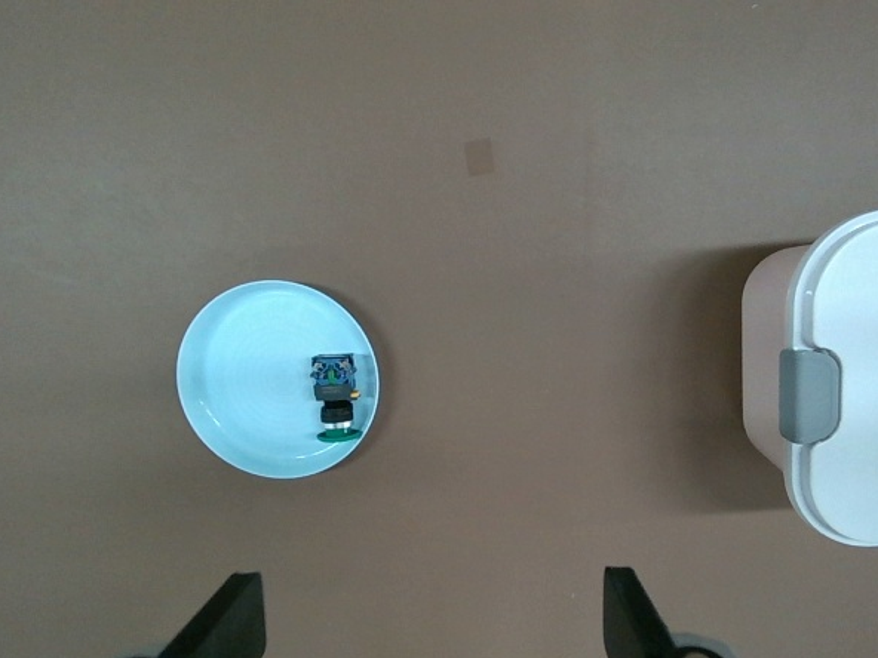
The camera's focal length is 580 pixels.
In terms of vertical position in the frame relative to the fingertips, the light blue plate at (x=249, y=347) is further up.
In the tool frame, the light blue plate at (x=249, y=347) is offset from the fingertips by 0.199 m to the left, 0.043 m up and 0.375 m forward.
